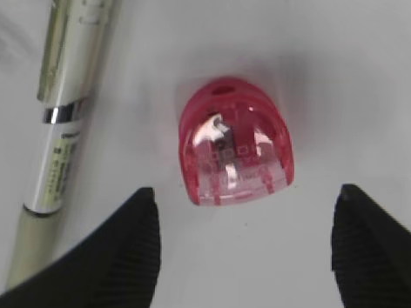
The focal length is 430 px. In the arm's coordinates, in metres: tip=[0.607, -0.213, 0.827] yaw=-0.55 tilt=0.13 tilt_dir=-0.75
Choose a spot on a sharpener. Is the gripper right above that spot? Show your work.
Sharpener: at (237, 143)
Going straight down, the gripper lands at: (236, 161)
Error right in the picture ~ 0.000 m
Error up in the picture ~ 0.007 m
Picture right, in the arm's axes = (cos(yaw), sin(yaw)) = (cos(-0.55), sin(-0.55)) = (0.853, -0.523)
Picture up, in the arm's axes = (-sin(yaw), cos(yaw)) = (0.523, 0.853)
Move = error right * picture right + error up * picture up = 0.000 * (0.853, -0.523) + 0.007 * (0.523, 0.853) = (0.004, 0.006) m
New position = tip + move = (0.607, -0.213) + (0.004, 0.006) = (0.611, -0.207) m
Length of the move = sqrt(0.004**2 + 0.006**2) = 0.007 m
Lined up (within 0.02 m)? 0.007 < 0.02, so yes
